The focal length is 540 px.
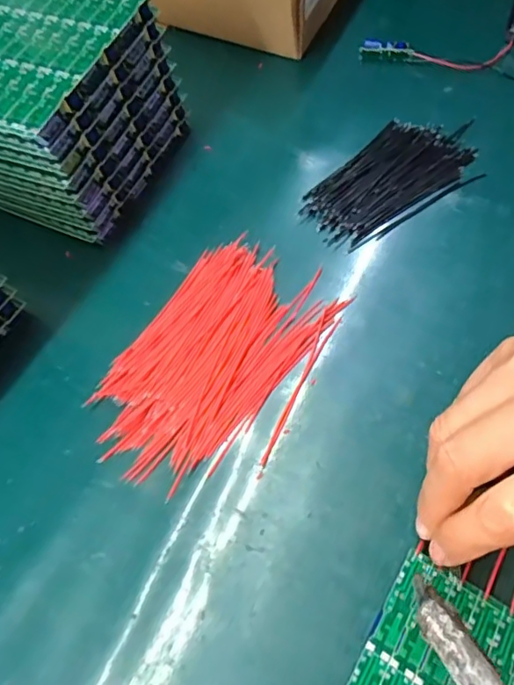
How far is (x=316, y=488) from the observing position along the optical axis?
0.278 meters

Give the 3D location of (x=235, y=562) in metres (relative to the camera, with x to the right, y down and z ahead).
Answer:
(-0.009, 0.101, 0.270)

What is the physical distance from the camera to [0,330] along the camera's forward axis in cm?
33.2

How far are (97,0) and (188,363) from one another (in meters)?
0.216

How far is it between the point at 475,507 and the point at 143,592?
15.5cm

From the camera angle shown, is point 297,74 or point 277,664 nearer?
point 277,664

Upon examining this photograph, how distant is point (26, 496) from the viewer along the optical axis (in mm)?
297

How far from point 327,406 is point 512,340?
0.343 ft

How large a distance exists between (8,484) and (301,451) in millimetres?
151

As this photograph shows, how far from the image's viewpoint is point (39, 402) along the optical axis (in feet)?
1.039

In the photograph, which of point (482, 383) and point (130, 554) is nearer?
point (482, 383)

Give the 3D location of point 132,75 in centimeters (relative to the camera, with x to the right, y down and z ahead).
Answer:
(-7.5, -16.1, 31.7)

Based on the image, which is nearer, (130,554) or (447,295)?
(130,554)

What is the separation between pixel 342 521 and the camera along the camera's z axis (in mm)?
270

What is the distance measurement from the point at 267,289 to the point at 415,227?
0.338ft

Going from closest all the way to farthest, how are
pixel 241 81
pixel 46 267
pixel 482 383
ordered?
pixel 482 383, pixel 46 267, pixel 241 81

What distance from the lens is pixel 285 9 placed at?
368 mm

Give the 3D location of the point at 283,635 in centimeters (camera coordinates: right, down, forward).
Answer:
(1.3, 12.6, 25.4)

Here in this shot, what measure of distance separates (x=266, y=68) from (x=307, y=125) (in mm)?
66

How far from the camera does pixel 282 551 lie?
0.268 m

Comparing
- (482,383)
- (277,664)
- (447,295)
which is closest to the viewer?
(482,383)

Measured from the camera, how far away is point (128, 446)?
29.8 cm

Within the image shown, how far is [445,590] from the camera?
0.240 m
